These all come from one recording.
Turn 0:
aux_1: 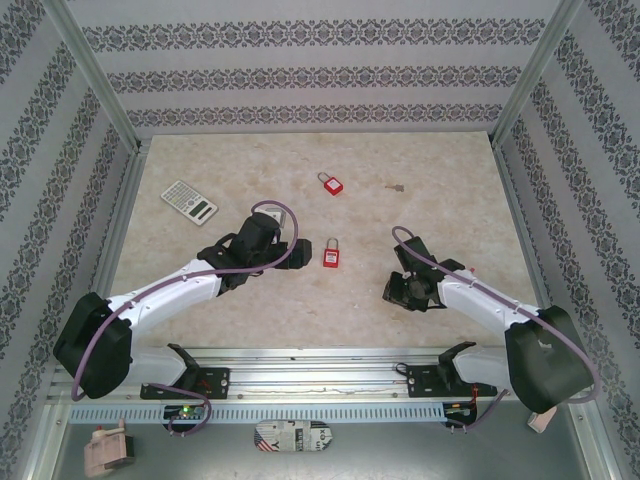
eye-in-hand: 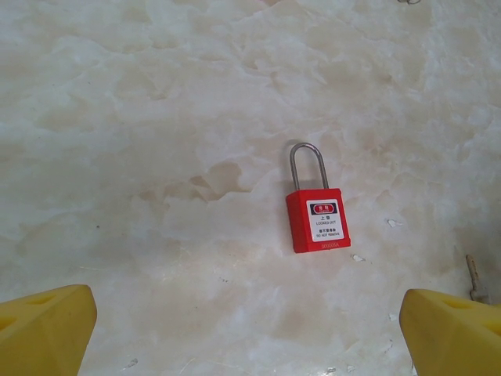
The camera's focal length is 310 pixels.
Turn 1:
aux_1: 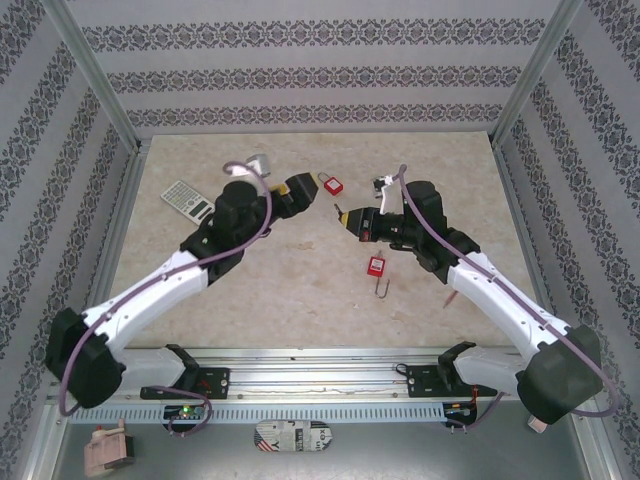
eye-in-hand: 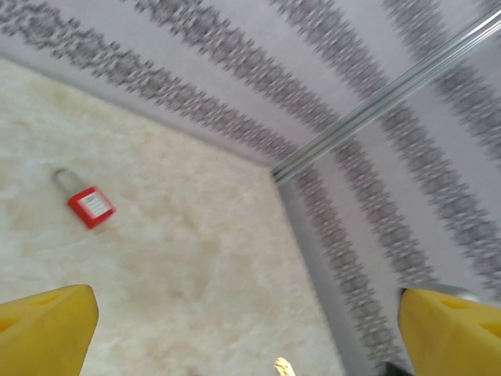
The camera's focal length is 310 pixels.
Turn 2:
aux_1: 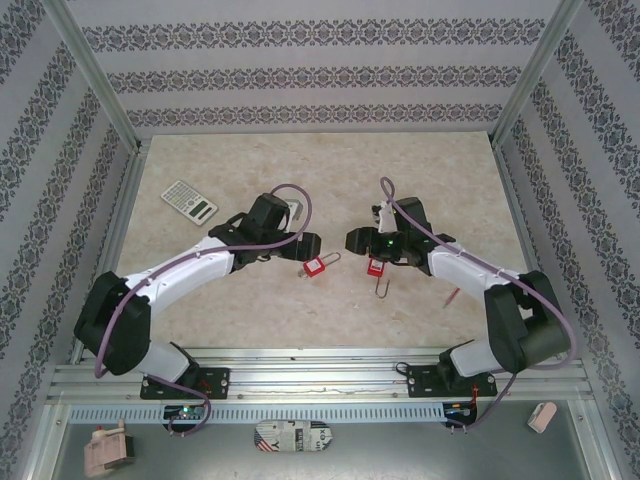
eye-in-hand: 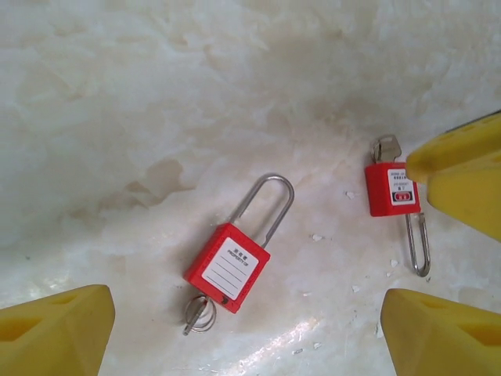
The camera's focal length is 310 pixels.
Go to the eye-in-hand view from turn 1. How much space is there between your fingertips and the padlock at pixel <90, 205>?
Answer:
Roughly 357 millimetres.
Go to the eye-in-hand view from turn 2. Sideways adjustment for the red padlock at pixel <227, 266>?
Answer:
Looks like 13 millimetres left.
